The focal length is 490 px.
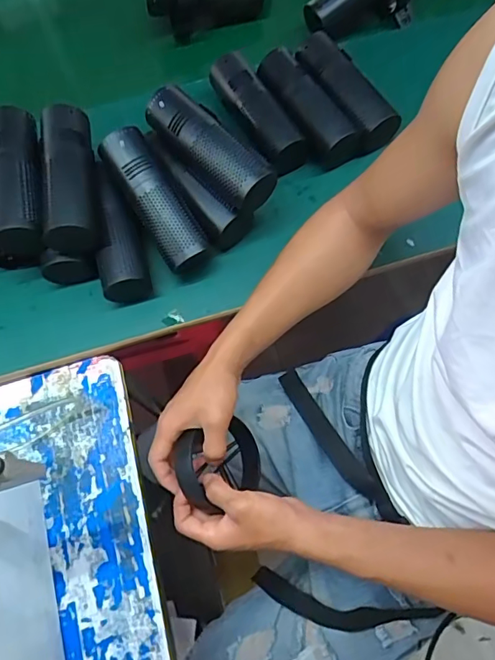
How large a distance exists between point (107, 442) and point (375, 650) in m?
0.36

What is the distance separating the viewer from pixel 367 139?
0.59m

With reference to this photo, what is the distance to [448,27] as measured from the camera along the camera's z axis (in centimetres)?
70.9

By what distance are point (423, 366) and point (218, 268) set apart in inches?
10.29

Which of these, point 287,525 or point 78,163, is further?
point 78,163

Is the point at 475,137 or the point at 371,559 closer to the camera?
the point at 475,137

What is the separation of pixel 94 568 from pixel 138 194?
390mm

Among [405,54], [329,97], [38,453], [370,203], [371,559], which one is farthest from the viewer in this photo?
[405,54]

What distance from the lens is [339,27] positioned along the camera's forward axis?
0.68 metres

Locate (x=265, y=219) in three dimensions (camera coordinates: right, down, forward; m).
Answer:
(0.022, -0.135, 0.596)

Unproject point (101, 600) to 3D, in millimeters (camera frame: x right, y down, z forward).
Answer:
(-143, 265, 480)

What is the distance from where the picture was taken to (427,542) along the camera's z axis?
43.9 centimetres

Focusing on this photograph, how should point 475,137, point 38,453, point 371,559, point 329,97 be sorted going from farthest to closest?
point 329,97 > point 38,453 > point 371,559 > point 475,137

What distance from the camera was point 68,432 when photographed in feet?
1.76

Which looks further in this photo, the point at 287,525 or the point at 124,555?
the point at 124,555

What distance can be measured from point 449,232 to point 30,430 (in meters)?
0.53

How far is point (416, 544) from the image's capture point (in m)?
0.44

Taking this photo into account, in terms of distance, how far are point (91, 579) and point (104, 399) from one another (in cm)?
18.0

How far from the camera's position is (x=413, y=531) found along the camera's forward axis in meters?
0.46

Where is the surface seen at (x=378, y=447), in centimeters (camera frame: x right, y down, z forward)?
(14.0, 12.5, 52.2)

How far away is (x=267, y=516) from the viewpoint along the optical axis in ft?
1.45

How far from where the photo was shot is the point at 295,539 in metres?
0.44

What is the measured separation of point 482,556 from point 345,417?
0.20 meters
